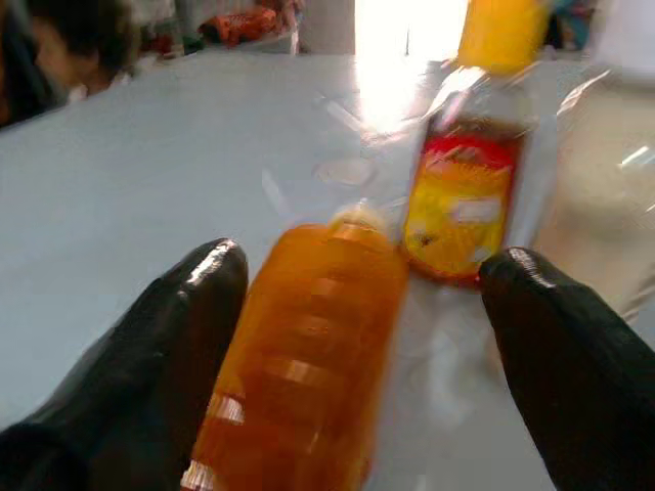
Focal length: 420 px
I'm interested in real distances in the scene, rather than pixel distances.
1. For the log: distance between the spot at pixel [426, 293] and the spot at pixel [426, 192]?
Looks like 57 mm.
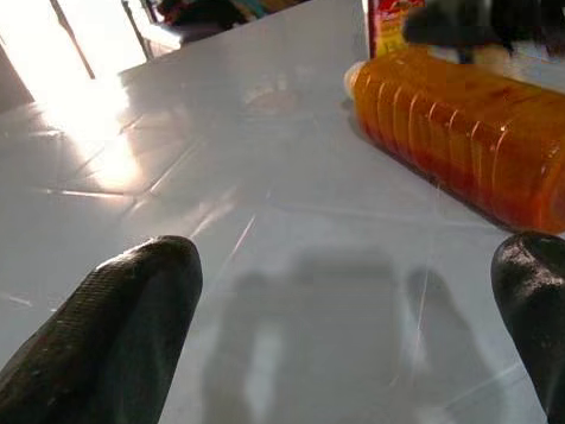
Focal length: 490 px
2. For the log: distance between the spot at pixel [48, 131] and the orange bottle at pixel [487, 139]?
Looks like 545 mm.
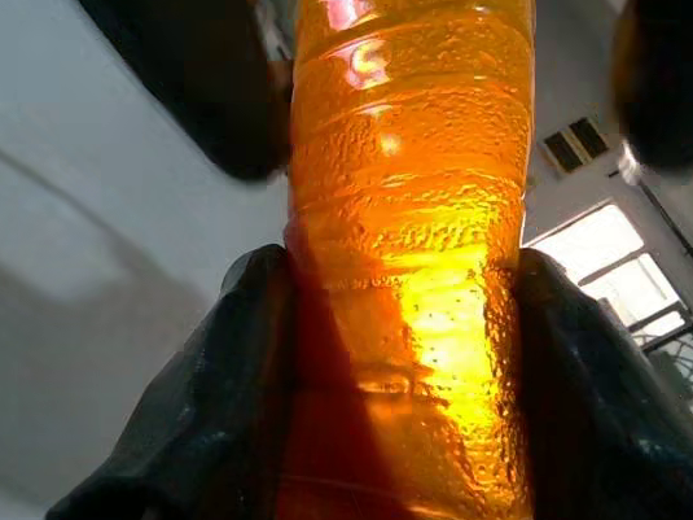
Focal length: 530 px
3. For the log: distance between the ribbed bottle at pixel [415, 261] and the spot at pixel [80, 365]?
Looks like 144 mm.
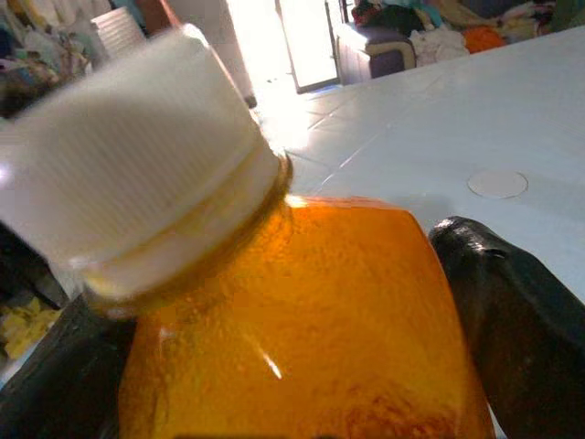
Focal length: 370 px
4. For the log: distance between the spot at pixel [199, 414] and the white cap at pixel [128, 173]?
Looks like 44 mm.
